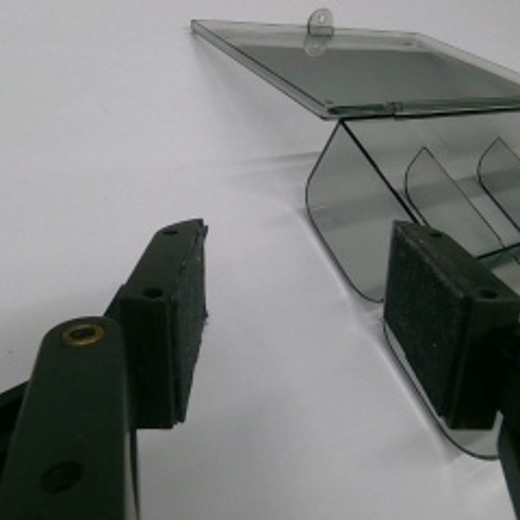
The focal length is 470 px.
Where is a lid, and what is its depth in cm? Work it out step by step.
Pixel: (388, 83)
Edges: (193, 29), (493, 108)
Span in pixels = sqrt((493 - 193)^2 + (108 - 29)^2) = 310 px
Real span: about 15.6 cm
Distance from the camera = focal length * real span / span in pixels = 470 * 15.6 / 310 = 23.7 cm
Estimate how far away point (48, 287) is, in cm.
14.7
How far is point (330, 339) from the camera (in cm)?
17.1
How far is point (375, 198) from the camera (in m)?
0.16
